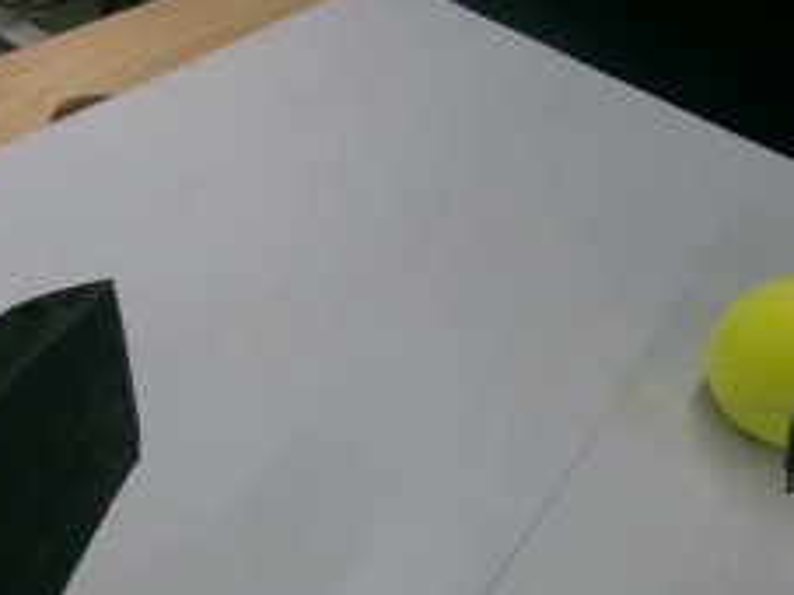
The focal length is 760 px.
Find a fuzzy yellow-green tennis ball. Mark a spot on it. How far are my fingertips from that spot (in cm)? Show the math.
Where the fingertips would meet: pixel (449, 352), depth ≈ 10.8 cm
Fuzzy yellow-green tennis ball: pixel (764, 327), depth ≈ 27.9 cm
Ahead = object depth - fingertip depth = 27.9 - 10.8 = 17.1 cm
Right of the fingertips ≈ 12.4 cm
Down from the fingertips ≈ -1.7 cm
Total distance = √(ahead² + right² + down²) = √(17.1² + 12.4² + (-1.7)²) = 21.2 cm
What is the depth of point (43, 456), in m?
0.075
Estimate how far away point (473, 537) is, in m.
0.263
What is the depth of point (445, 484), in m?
0.275
